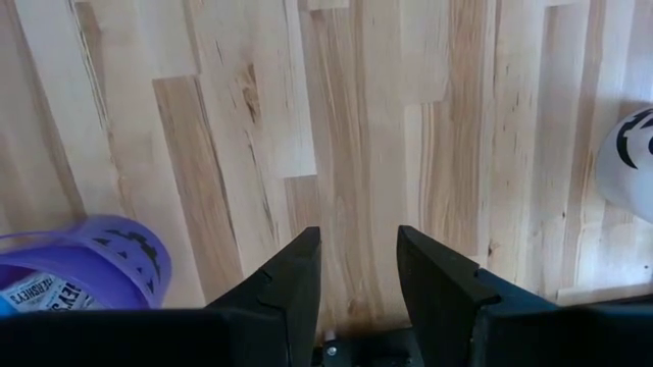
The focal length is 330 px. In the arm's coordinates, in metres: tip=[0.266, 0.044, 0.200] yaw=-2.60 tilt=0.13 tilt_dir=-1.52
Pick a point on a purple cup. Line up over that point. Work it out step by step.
Purple cup: at (105, 254)
Going straight down, the gripper lands at: (331, 148)
Gap right in the picture ≈ -0.171 m
Gap up in the picture ≈ -0.065 m
Picture right, in the arm's axes = (cos(yaw), sin(yaw)) = (cos(-2.60), sin(-2.60)) = (-0.857, -0.516)
Picture up, in the arm's axes = (-sin(yaw), cos(yaw)) = (0.516, -0.857)
Move = gap right × picture right + gap up × picture up = -0.171 × (-0.857, -0.516) + (-0.065) × (0.516, -0.857) = (0.113, 0.144) m
Target = tip + move = (0.266, 0.044) + (0.113, 0.144) = (0.379, 0.188) m
Length of the move = √(0.113² + 0.144²) = 0.183 m
Lined up to begin with (within 0.02 m)? 0.183 ≥ 0.02, so no
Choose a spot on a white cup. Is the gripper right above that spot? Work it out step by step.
White cup: at (624, 161)
Going straight down, the gripper lands at: (331, 148)
Gap right in the picture ≈ 0.278 m
Gap up in the picture ≈ -0.010 m
Picture right, in the arm's axes = (cos(yaw), sin(yaw)) = (cos(-2.60), sin(-2.60)) = (-0.857, -0.516)
Picture up, in the arm's axes = (-sin(yaw), cos(yaw)) = (0.516, -0.857)
Move = gap right × picture right + gap up × picture up = 0.278 × (-0.857, -0.516) + (-0.010) × (0.516, -0.857) = (-0.243, -0.135) m
Target = tip + move = (0.266, 0.044) + (-0.243, -0.135) = (0.023, -0.091) m
Length of the move = √((-0.243)² + (-0.135)²) = 0.278 m
Lined up (within 0.02 m)? 0.278 ≥ 0.02, so no
